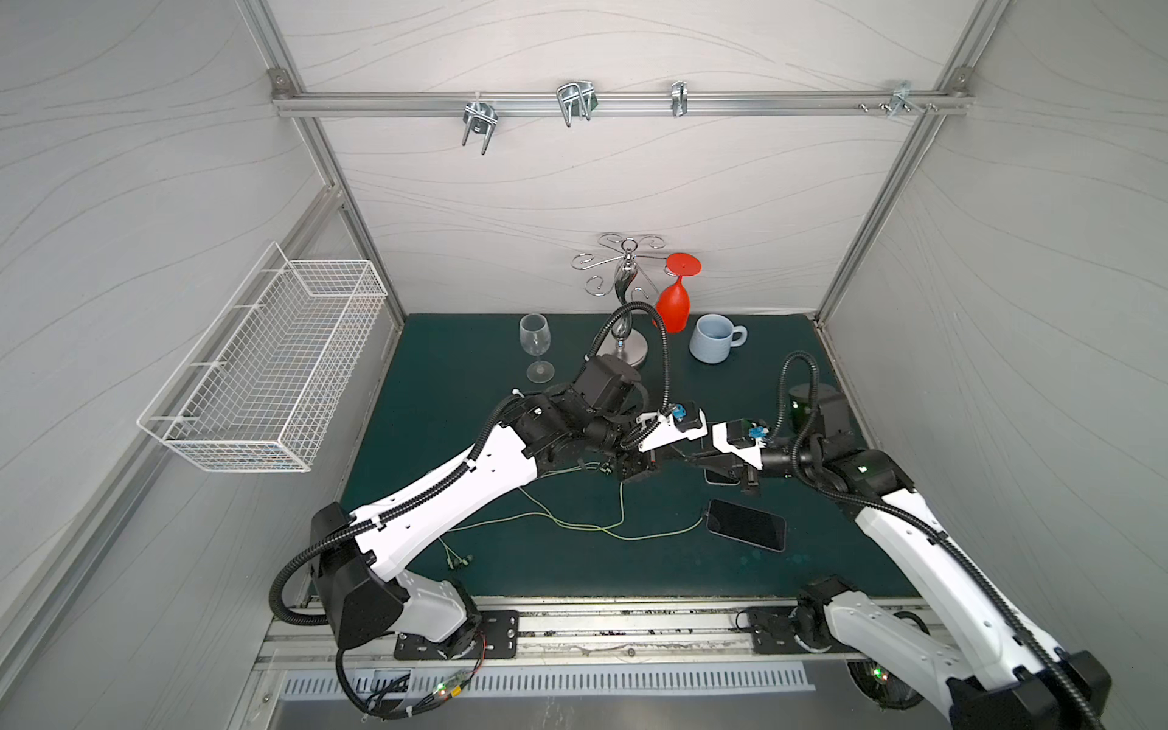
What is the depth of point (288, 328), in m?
0.773
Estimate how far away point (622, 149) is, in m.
0.910
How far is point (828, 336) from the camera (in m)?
1.267
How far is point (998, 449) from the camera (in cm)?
74.0
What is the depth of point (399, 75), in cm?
80.1
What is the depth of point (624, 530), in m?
0.864
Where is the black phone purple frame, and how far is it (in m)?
(720, 519), 0.882 m
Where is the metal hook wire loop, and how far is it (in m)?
(574, 100), 0.788 m
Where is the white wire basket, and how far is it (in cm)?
(264, 387), 69.7 cm
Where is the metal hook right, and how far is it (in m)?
(901, 96), 0.780 m
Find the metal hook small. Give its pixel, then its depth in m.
(679, 100), 0.799 m
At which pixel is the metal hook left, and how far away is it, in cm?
(479, 117), 81.4 cm
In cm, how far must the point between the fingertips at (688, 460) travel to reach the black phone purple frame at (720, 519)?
27.5
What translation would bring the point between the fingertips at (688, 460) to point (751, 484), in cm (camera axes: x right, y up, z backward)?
7.1, -1.5, 7.5
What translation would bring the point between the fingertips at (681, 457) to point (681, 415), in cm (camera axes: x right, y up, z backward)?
-2.1, 7.9, 11.3
